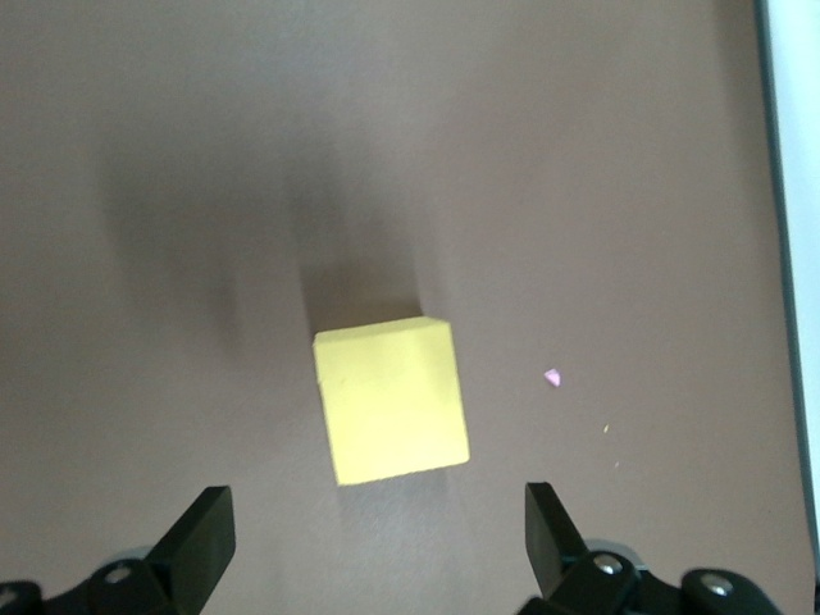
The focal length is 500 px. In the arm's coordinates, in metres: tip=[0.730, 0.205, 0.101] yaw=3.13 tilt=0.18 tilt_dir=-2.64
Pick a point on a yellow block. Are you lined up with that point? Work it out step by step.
Yellow block: at (388, 374)
Where the gripper would land: (367, 443)
Offset right in the picture ≈ 0.010 m
Offset up in the picture ≈ 0.029 m
Picture right, in the arm's axes = (cos(yaw), sin(yaw)) = (cos(3.13), sin(3.13)) = (-1.000, 0.012)
Picture up, in the arm's axes = (-sin(yaw), cos(yaw)) = (-0.012, -1.000)
Move = offset right × picture right + offset up × picture up = 0.010 × (-1.000, 0.012) + 0.029 × (-0.012, -1.000) = (-0.010, -0.029) m
Target = tip + move = (0.730, 0.205) + (-0.010, -0.029) = (0.720, 0.176) m
Length of the move = √((-0.010)² + (-0.029)²) = 0.031 m
Lined up (within 0.02 m)? 0.031 ≥ 0.02, so no
